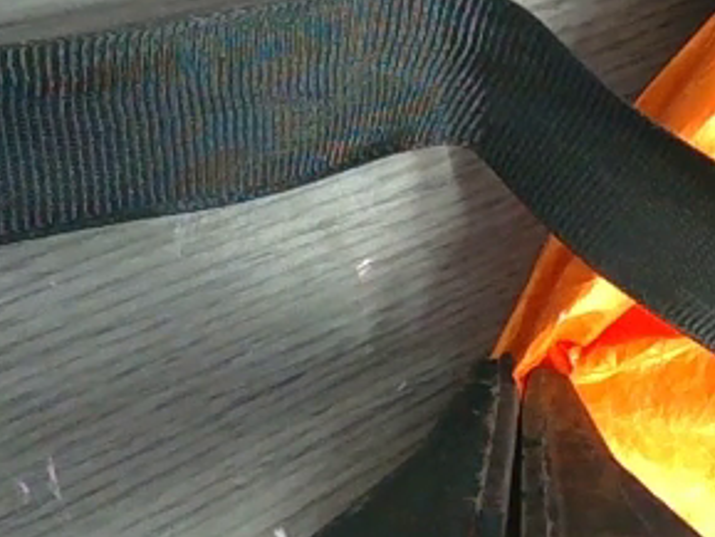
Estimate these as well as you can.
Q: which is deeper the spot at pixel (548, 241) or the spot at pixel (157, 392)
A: The spot at pixel (548, 241)
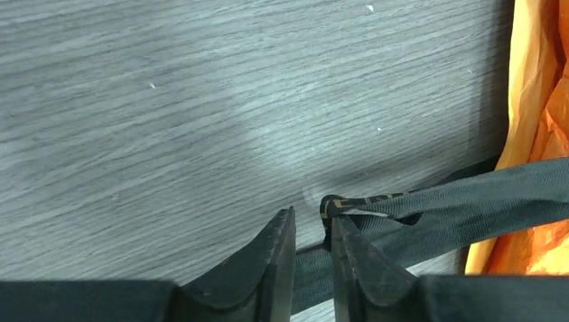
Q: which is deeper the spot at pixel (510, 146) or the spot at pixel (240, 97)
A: The spot at pixel (510, 146)
